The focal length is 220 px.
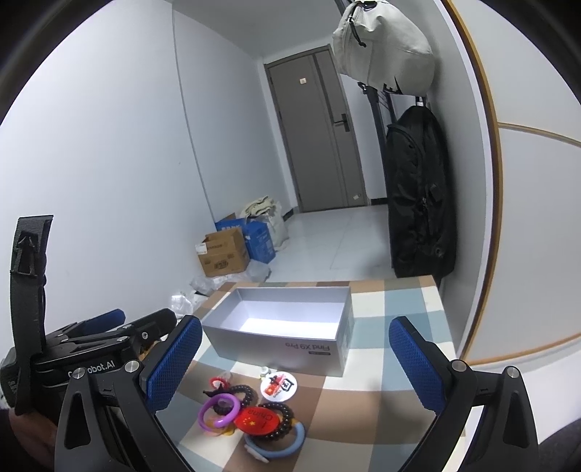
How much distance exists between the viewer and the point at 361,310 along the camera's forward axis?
0.316 m

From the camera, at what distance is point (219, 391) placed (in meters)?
0.211

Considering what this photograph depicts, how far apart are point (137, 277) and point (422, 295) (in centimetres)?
114.3

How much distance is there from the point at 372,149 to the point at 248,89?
146.9 cm

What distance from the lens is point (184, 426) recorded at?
0.568 ft

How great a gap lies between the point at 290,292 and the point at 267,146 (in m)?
2.263

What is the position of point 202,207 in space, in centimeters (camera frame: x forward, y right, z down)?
(135.0, -61.4, -29.0)

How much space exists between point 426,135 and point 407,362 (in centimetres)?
47.4

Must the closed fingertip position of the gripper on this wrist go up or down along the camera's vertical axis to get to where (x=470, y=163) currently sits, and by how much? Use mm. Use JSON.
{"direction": "up", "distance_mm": 194}

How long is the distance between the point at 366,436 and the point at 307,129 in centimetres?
262.3

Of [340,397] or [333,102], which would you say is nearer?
[340,397]

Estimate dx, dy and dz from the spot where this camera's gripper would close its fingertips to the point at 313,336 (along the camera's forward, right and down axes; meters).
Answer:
(0.160, 0.022, 0.077)

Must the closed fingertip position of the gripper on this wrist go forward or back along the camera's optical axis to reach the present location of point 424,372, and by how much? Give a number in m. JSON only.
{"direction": "back", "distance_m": 0.063}

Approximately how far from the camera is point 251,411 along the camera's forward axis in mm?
177

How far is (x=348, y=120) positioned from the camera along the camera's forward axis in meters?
2.067

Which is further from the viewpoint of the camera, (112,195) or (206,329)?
(112,195)

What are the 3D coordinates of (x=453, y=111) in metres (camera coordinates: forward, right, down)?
(0.281, 0.296, -0.266)

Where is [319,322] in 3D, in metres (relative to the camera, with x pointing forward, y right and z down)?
(0.312, 0.033, 0.102)

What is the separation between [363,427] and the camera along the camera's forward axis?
0.152 meters

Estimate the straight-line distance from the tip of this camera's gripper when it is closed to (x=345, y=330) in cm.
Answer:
13.1

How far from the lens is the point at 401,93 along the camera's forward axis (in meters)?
0.364

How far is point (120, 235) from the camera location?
31.99 inches

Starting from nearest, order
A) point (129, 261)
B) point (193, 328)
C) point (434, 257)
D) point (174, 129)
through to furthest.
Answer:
1. point (193, 328)
2. point (434, 257)
3. point (129, 261)
4. point (174, 129)

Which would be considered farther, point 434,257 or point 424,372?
point 434,257

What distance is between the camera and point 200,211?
1.327 meters

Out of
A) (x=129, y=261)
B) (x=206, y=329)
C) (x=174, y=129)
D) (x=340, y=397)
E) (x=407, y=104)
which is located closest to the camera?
(x=340, y=397)

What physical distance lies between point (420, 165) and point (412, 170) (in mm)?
21
